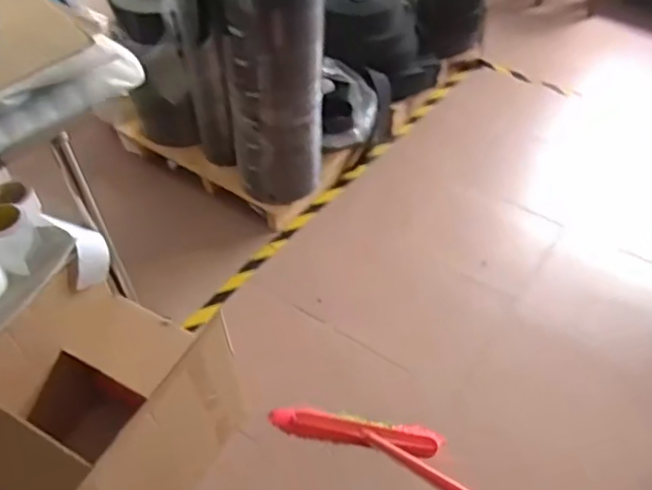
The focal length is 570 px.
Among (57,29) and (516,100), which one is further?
(516,100)

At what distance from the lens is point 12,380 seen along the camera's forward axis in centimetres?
112.0

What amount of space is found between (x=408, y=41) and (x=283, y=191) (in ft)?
2.830

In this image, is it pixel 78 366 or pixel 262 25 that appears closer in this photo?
pixel 78 366

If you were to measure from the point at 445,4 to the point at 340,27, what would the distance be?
45.5cm

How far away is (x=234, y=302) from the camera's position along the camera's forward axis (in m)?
1.692

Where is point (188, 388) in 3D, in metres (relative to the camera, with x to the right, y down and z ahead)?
(-0.259, 0.273, 1.060)

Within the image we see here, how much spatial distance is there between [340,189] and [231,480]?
1.035 m

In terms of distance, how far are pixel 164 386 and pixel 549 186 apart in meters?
1.932

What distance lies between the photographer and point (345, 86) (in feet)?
6.470

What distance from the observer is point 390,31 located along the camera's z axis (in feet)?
6.918

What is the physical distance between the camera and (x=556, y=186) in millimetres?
2412

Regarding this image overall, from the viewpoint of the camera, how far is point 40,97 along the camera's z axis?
0.927 metres

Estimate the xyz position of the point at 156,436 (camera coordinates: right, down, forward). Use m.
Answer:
(-0.310, 0.351, 1.024)

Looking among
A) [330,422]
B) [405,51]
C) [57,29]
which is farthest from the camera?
[405,51]

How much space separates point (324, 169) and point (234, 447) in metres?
0.935

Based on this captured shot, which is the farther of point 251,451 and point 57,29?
point 251,451

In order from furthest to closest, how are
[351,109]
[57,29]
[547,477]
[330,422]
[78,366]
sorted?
[351,109]
[547,477]
[78,366]
[330,422]
[57,29]

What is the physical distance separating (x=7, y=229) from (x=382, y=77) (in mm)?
1362

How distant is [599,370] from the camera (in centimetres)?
172.2

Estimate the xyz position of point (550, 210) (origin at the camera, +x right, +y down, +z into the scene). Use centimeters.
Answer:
(93.5, -13.8, 238.7)

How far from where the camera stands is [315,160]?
1.801 meters

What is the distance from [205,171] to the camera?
1.913 metres
